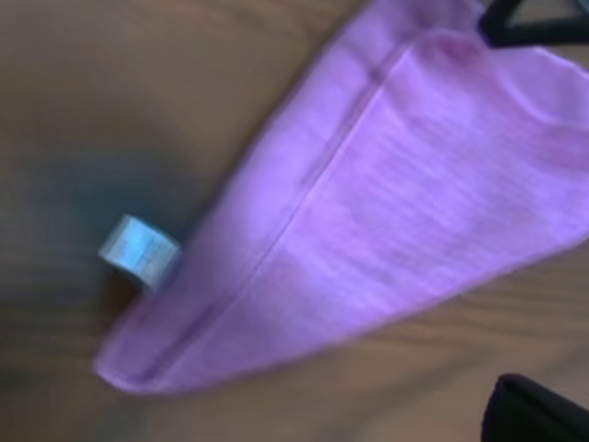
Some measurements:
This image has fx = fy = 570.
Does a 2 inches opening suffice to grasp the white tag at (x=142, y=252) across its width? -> yes
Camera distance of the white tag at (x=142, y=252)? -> about 21.5 centimeters
